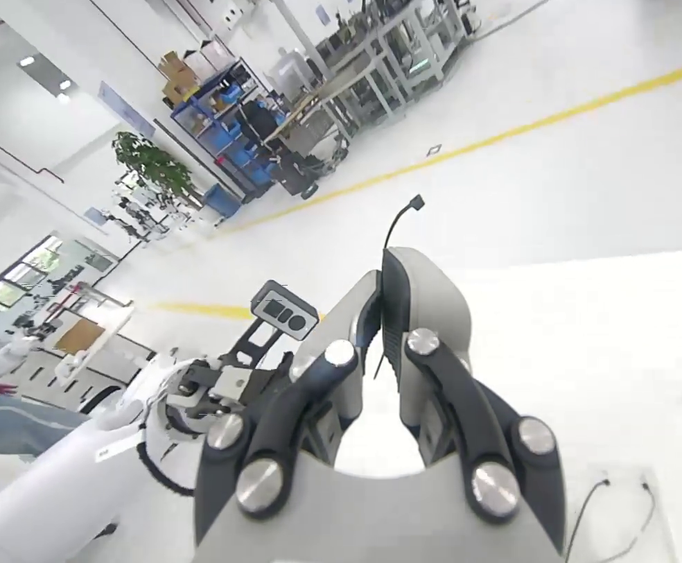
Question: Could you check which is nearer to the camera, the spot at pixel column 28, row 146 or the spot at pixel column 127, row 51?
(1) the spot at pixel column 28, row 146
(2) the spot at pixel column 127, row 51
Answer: (2)

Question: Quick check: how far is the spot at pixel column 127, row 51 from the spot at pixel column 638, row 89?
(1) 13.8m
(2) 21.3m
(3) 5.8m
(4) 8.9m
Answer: (3)

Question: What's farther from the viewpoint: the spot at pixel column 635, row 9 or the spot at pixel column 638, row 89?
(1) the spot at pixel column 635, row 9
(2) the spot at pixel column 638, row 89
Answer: (1)

